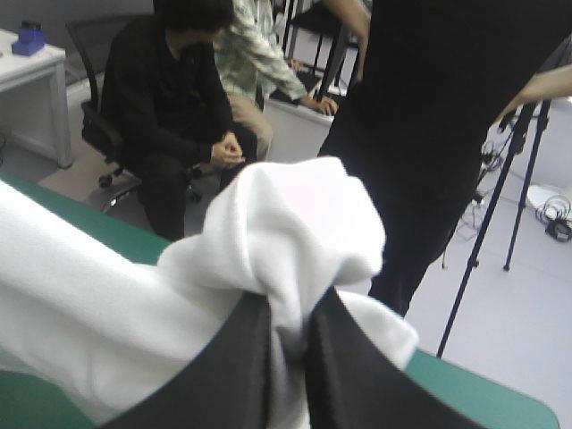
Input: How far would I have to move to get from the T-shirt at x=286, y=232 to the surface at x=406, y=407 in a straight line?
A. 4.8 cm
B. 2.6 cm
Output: A. 4.8 cm
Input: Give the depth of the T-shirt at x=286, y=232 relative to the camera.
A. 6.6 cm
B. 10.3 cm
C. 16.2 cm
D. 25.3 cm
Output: B. 10.3 cm
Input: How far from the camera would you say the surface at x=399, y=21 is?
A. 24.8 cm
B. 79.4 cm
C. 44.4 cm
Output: B. 79.4 cm
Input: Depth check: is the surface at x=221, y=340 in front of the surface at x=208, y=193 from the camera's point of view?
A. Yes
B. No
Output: A. Yes
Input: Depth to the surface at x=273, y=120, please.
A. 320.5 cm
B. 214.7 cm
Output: B. 214.7 cm
